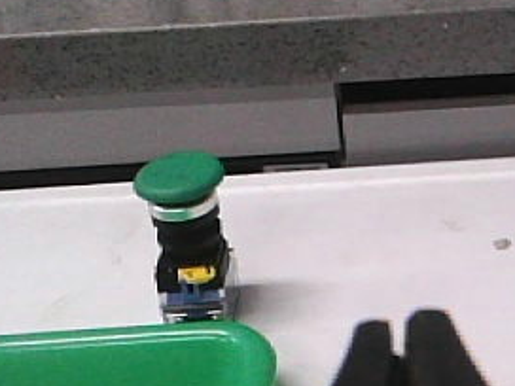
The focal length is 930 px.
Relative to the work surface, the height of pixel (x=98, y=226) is 0.0 centimeters.
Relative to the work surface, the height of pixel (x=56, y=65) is 8.0 centimeters.
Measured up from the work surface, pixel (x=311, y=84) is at 5.4 centimeters.
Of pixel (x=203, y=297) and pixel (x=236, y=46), pixel (x=236, y=46) is higher.
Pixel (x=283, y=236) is 0.0 centimeters above the work surface.
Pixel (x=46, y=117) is 4.3 centimeters above the work surface.
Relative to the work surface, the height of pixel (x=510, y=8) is 9.7 centimeters.
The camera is 26.7 centimeters above the work surface.
